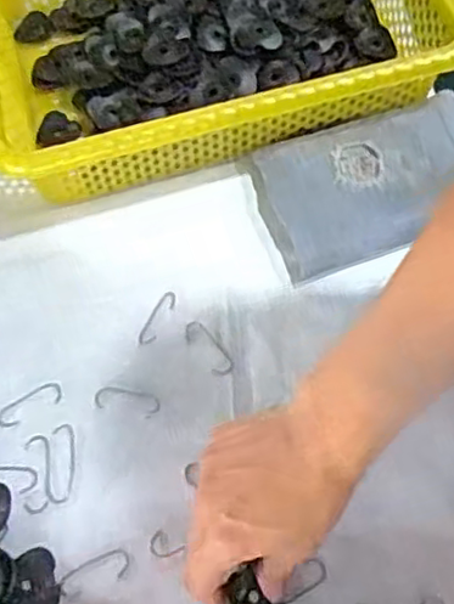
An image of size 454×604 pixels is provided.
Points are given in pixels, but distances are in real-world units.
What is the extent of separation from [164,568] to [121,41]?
0.400 meters

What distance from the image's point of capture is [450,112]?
573mm

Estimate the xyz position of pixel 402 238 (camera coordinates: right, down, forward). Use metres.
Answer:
(0.123, -0.045, 0.545)

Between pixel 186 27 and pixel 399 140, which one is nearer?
pixel 399 140

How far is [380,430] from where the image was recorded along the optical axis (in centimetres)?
38.6

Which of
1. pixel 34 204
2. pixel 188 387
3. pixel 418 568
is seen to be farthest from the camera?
pixel 34 204

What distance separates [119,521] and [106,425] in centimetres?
6.0

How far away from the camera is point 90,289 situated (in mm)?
548

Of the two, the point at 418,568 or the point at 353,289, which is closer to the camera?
the point at 418,568

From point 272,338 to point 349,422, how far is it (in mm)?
153

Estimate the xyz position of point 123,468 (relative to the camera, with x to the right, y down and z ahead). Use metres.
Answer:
(-0.064, 0.102, 0.499)

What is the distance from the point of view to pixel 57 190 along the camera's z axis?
0.554m

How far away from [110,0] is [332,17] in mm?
196

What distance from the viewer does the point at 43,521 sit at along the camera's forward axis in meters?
0.487

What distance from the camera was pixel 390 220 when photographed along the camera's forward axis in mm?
540

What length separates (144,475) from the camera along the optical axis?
0.495m

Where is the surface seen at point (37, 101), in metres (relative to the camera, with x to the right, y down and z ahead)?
(-0.155, -0.164, 0.616)

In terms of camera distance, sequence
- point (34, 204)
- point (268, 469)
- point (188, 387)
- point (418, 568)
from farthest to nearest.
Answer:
point (34, 204), point (188, 387), point (418, 568), point (268, 469)

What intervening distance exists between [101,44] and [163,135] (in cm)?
16.9

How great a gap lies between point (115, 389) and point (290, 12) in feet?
1.107

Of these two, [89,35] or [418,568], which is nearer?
[418,568]

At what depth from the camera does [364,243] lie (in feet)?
1.776

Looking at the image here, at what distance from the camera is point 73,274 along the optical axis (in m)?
0.554
